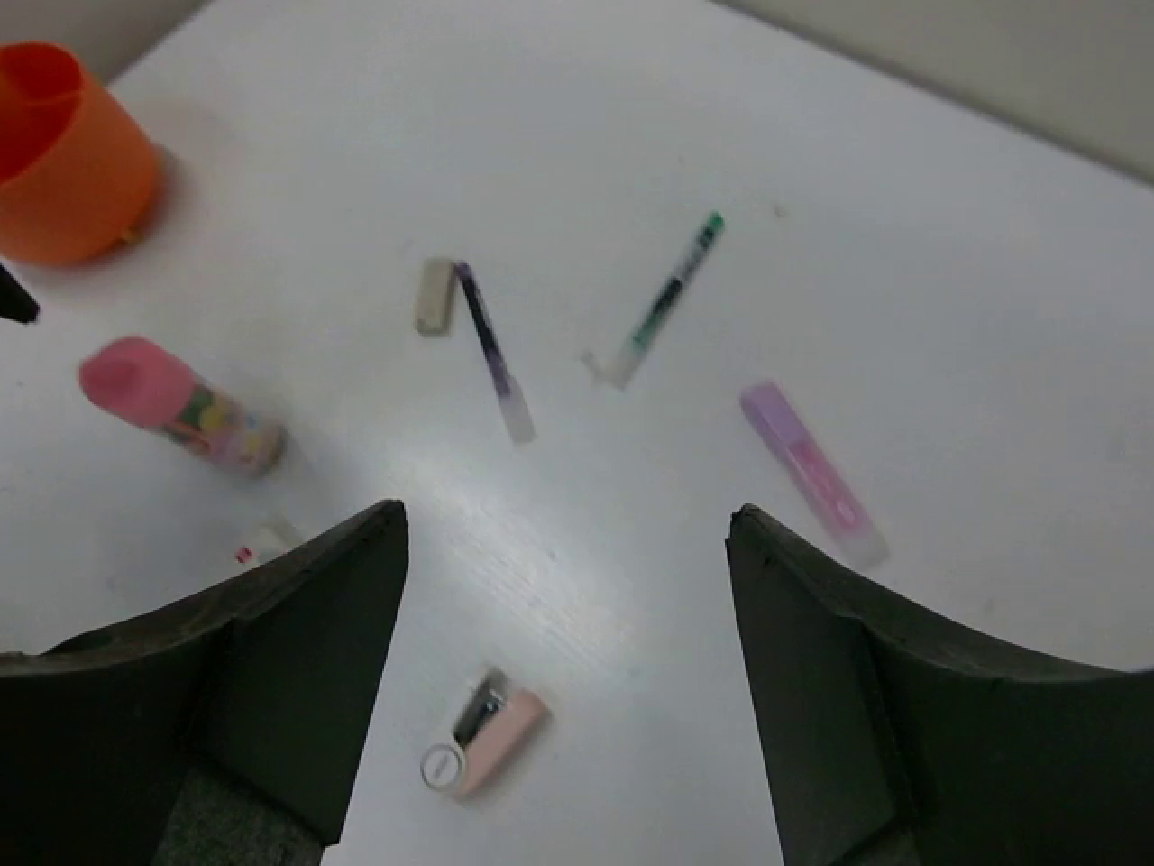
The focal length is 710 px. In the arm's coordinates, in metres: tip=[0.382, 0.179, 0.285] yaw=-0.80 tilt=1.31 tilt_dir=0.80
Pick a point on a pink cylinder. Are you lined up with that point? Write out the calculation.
Pink cylinder: pixel (134, 379)
Spot straight below the gripper: (648, 667)
Gap right in the image: about -0.244 m
Gap up in the image: about 0.124 m
Image right, in the arm's axes = (cos(yaw), sin(yaw)) = (cos(-0.80), sin(-0.80)) = (0.697, -0.717)
Image up, in the arm's axes = (-sin(yaw), cos(yaw)) = (0.717, 0.697)
Move = gap right * image right + gap up * image up = -0.244 * (0.697, -0.717) + 0.124 * (0.717, 0.697) = (-0.081, 0.261) m
Goal = tip + move = (0.382, 0.179) + (-0.081, 0.261) = (0.301, 0.440) m
Length of the move = sqrt((-0.081)^2 + 0.261^2) = 0.273 m
Lined up (within 0.02 m)? 0.273 >= 0.02, so no
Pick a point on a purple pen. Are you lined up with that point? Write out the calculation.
Purple pen: pixel (511, 401)
Spot straight below the gripper: (648, 667)
Gap right in the image: about -0.083 m
Gap up in the image: about 0.164 m
Image right, in the arm's axes = (cos(yaw), sin(yaw)) = (cos(-0.80), sin(-0.80)) = (0.697, -0.717)
Image up, in the arm's axes = (-sin(yaw), cos(yaw)) = (0.717, 0.697)
Move = gap right * image right + gap up * image up = -0.083 * (0.697, -0.717) + 0.164 * (0.717, 0.697) = (0.060, 0.174) m
Goal = tip + move = (0.382, 0.179) + (0.060, 0.174) = (0.442, 0.353) m
Length of the move = sqrt(0.060^2 + 0.174^2) = 0.184 m
Lined up (within 0.02 m)? 0.184 >= 0.02, so no
